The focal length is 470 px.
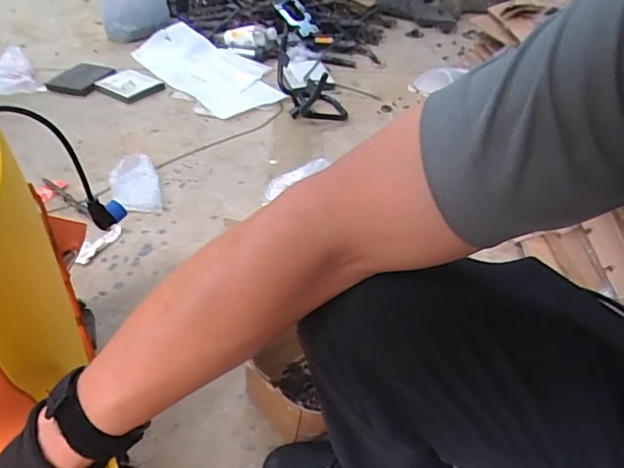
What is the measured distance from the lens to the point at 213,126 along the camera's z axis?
4.951 feet

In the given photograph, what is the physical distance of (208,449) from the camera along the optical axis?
0.710 metres

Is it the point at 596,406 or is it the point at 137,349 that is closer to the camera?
the point at 137,349

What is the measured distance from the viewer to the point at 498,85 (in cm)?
24.0

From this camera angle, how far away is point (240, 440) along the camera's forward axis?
0.730 metres

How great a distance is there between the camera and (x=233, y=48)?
190.2cm

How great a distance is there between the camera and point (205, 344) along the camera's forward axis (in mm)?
284

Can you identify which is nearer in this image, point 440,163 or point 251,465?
point 440,163

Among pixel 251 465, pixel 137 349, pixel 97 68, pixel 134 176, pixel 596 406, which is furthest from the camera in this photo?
pixel 97 68

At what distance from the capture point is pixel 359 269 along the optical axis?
29.3 centimetres

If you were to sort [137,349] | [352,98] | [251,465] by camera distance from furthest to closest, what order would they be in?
[352,98] > [251,465] > [137,349]

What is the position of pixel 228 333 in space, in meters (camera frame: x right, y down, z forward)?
(-0.050, 0.060, 0.283)

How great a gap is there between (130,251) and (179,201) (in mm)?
201

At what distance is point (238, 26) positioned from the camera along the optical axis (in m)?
1.905

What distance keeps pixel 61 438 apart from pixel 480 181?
29.9 centimetres

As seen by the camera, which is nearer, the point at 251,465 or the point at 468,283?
the point at 468,283

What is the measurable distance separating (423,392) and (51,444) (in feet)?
0.798

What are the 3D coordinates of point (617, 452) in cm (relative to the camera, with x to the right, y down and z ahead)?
(21.0, 15.1, 32.6)

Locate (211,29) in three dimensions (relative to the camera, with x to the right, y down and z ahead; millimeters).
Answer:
(-429, -873, 2025)

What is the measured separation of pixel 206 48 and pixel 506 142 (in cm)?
191.1

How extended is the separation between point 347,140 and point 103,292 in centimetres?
82.2

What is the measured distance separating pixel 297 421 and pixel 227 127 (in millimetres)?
1052

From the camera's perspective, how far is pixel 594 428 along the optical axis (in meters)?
0.326
